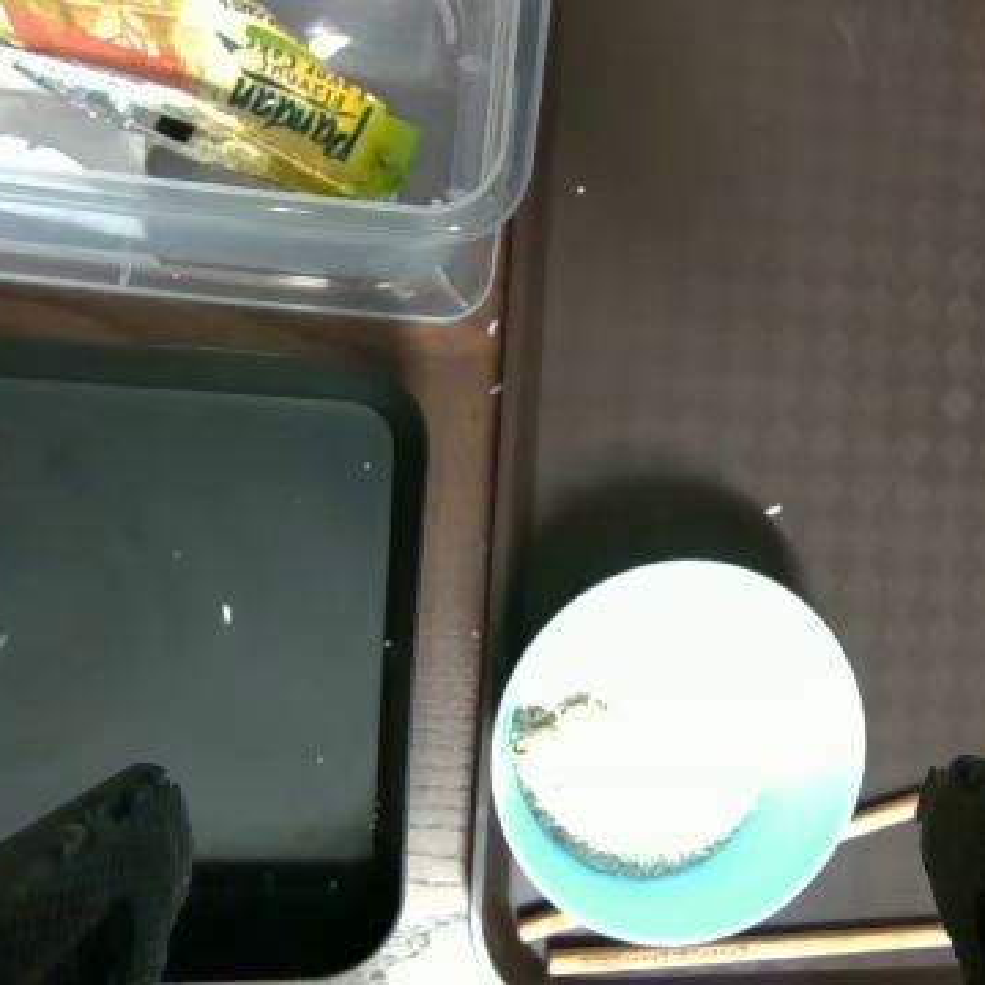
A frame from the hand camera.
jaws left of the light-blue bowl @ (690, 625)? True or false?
true
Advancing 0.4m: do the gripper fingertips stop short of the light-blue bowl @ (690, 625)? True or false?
false
